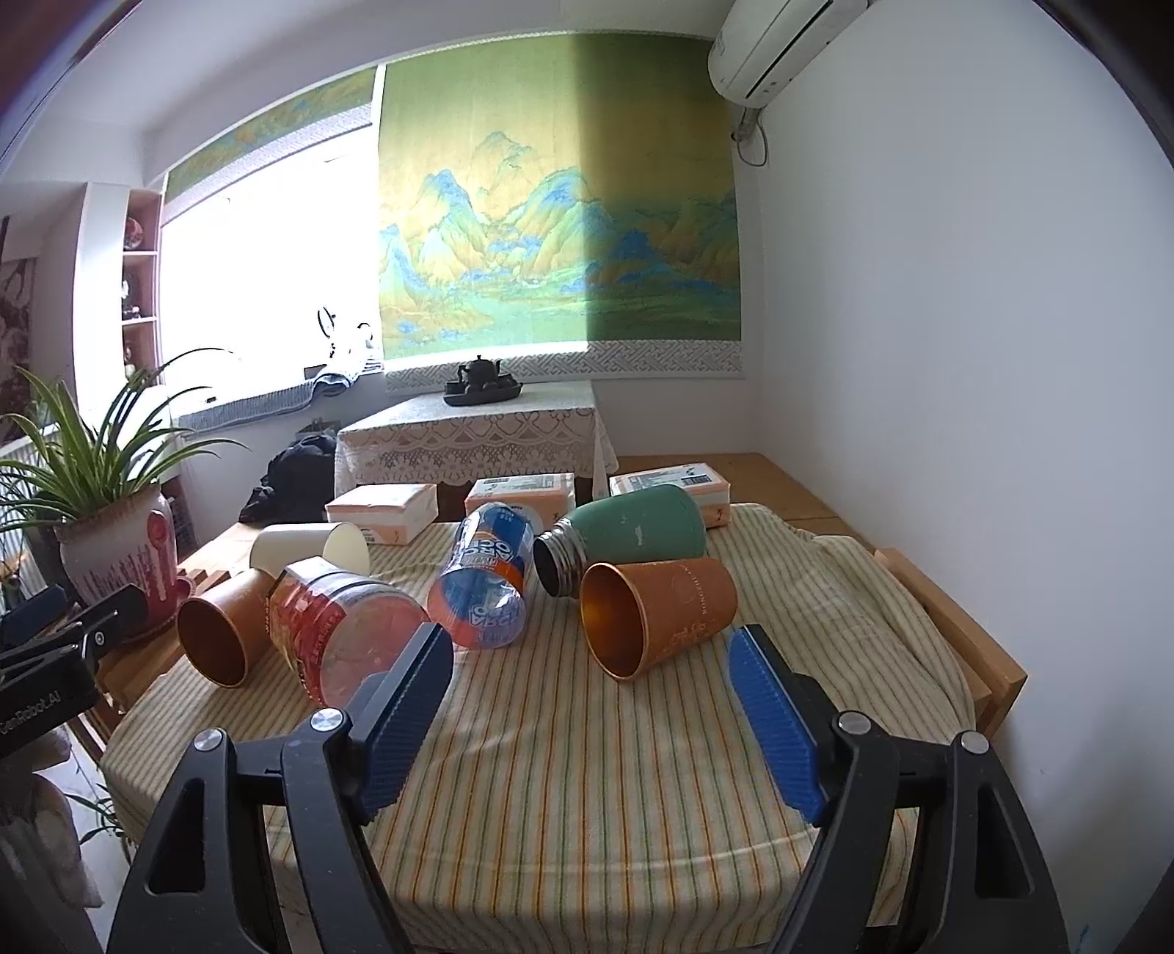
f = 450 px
What is the depth value of the striped cloth at (572, 809)? A rough figure will do. Answer: 0.18 m
distance the green flask at (650, 525) and the cup at (642, 614)
A rough figure will do. Answer: 0.10 m
Before the grasp: does the cup at (642, 614) fit within a 0.07 m grip aperture? Answer: Yes
How much does the cup at (642, 614) measure along its longest side? A rough figure will do. Answer: 0.10 m
